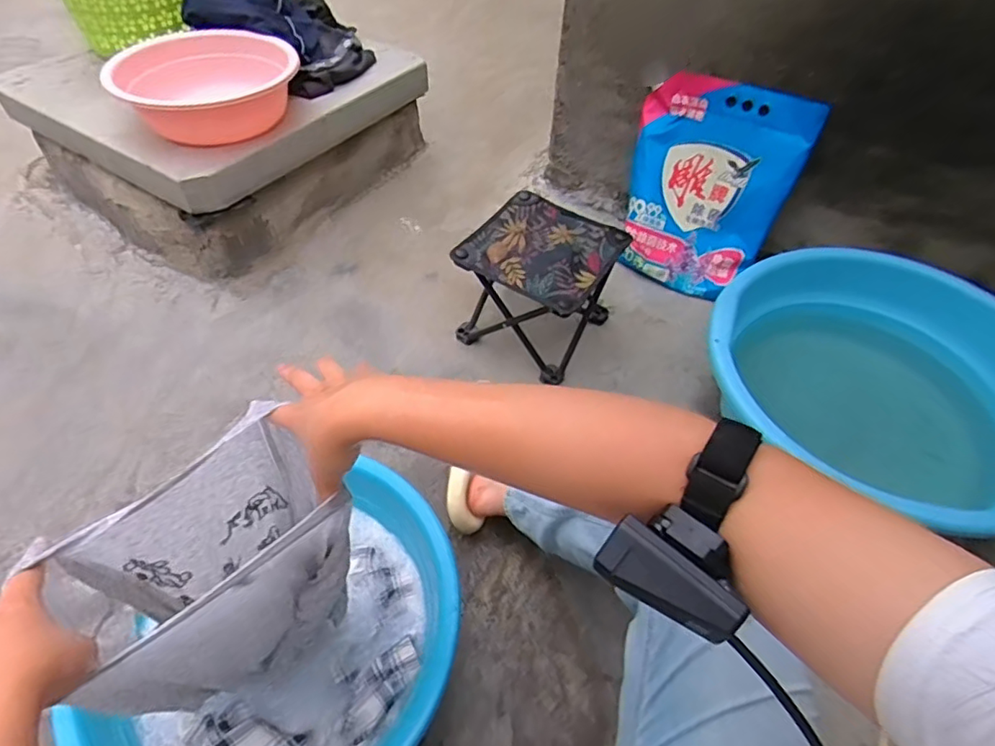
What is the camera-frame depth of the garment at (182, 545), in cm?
55.2
